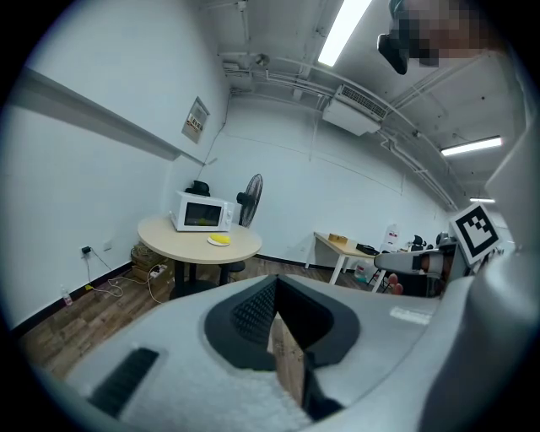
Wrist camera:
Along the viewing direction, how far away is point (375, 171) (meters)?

approx. 2.293 meters

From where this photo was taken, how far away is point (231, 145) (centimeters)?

approx. 212.1 centimeters

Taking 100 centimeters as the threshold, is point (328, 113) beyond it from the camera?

yes

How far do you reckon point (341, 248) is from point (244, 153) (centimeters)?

approx. 218.3 centimeters

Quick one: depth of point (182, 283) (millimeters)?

approx. 775 millimeters

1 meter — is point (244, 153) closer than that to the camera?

no

